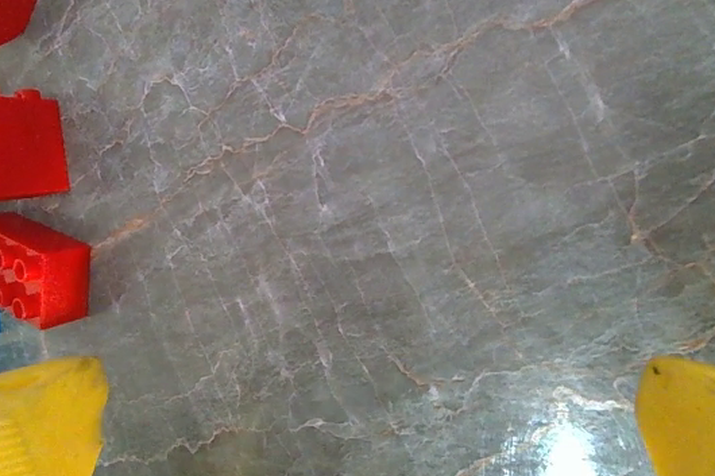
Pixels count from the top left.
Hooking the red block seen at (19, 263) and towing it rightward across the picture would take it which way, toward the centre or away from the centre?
Toward the centre
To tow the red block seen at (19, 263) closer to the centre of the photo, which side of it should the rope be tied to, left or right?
Right
